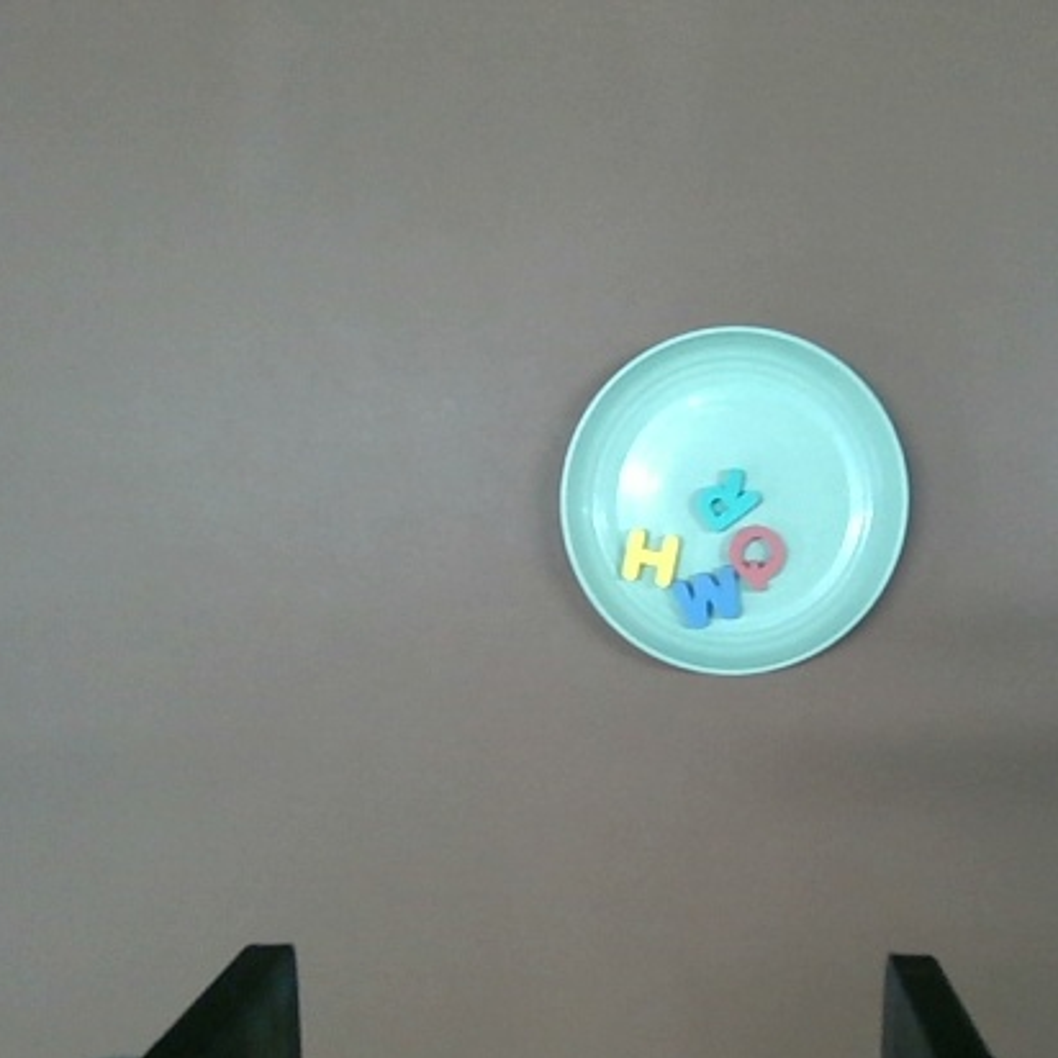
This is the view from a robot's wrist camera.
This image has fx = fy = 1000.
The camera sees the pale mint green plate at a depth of 23.0 in.
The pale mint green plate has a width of 7.8 in.
